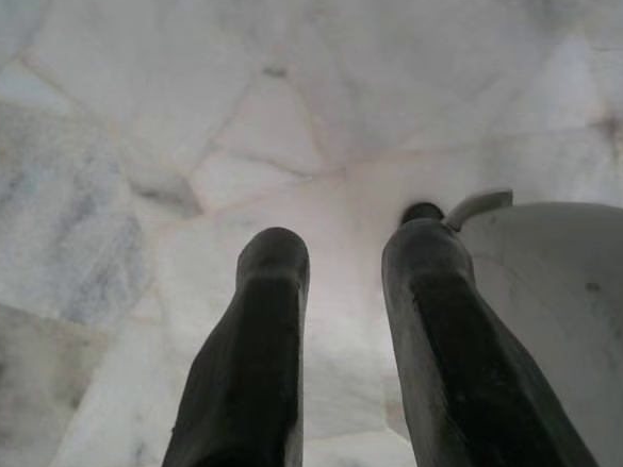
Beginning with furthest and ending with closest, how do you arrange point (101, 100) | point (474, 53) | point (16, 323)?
1. point (16, 323)
2. point (101, 100)
3. point (474, 53)

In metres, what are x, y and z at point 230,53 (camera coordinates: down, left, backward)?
(-0.244, 0.109, -0.585)

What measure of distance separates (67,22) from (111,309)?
416 millimetres

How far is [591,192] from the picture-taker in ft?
1.865

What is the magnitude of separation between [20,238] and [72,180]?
12.8cm

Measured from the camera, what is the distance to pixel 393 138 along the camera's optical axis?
57.8 cm

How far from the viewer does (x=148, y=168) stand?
0.621 metres

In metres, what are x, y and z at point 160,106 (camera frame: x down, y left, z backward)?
(-0.177, 0.211, -0.607)

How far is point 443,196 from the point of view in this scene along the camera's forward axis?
58.2cm

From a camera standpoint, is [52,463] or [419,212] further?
[52,463]

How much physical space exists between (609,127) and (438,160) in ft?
0.733

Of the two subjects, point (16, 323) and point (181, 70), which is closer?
point (181, 70)

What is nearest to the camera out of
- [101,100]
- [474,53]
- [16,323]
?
[474,53]

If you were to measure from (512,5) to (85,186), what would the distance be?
634 millimetres

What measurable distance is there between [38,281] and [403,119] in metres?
0.591

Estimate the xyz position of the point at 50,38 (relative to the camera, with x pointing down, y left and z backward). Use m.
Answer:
(-0.277, 0.370, -0.614)

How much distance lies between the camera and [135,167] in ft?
2.043

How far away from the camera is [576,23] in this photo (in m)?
0.542

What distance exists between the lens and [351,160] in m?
0.586

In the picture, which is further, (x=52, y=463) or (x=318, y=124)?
(x=52, y=463)

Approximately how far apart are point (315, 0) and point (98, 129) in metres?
0.353

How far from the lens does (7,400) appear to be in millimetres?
697

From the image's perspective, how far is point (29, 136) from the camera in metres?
0.637
